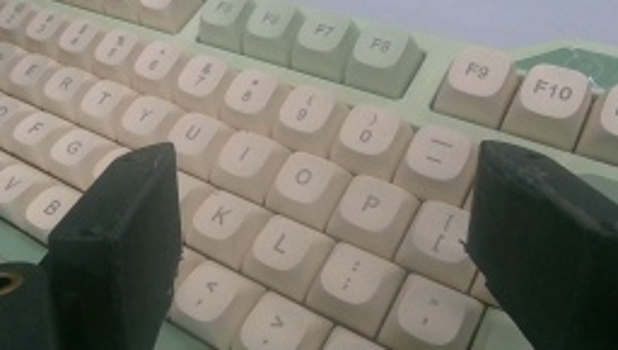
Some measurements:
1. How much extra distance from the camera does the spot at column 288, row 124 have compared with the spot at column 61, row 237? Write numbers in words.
three inches
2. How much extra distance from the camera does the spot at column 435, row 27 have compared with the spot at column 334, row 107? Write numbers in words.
three inches
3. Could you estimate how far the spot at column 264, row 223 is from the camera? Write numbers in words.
five inches
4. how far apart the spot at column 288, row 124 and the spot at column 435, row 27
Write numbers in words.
four inches
